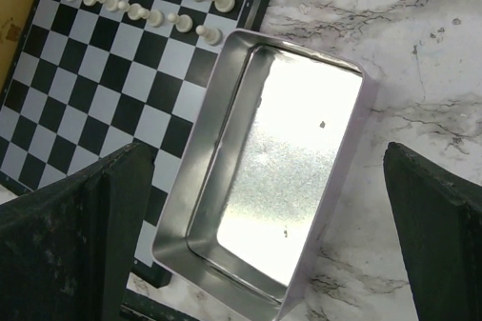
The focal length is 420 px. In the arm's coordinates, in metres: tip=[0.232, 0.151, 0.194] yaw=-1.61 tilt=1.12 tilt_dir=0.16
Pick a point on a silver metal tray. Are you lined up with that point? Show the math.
Silver metal tray: at (288, 102)
Going straight down, the gripper lands at: (366, 170)
Error right in the image ≈ -0.060 m
Error up in the image ≈ 0.057 m
Image right, in the arm's axes = (cos(yaw), sin(yaw)) = (cos(-1.61), sin(-1.61)) = (-0.039, -0.999)
Image up, in the arm's axes = (-sin(yaw), cos(yaw)) = (0.999, -0.039)
Move = error right · image right + error up · image up = -0.060 · (-0.039, -0.999) + 0.057 · (0.999, -0.039) = (0.059, 0.058) m
Target = tip + move = (0.232, 0.151) + (0.059, 0.058) = (0.291, 0.209) m
Distance to move = √(0.059² + 0.058²) = 0.083 m
Lined up (within 0.02 m)? 0.083 ≥ 0.02, so no
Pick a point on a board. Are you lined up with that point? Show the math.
Board: at (108, 75)
Going straight down, the gripper lands at: (366, 170)
Error right in the image ≈ -0.241 m
Error up in the image ≈ 0.095 m
Image right, in the arm's axes = (cos(yaw), sin(yaw)) = (cos(-1.61), sin(-1.61)) = (-0.039, -0.999)
Image up, in the arm's axes = (-sin(yaw), cos(yaw)) = (0.999, -0.039)
Move = error right · image right + error up · image up = -0.241 · (-0.039, -0.999) + 0.095 · (0.999, -0.039) = (0.104, 0.237) m
Target = tip + move = (0.232, 0.151) + (0.104, 0.237) = (0.336, 0.388) m
Distance to move = √(0.104² + 0.237²) = 0.259 m
Lined up (within 0.02 m)? 0.259 ≥ 0.02, so no
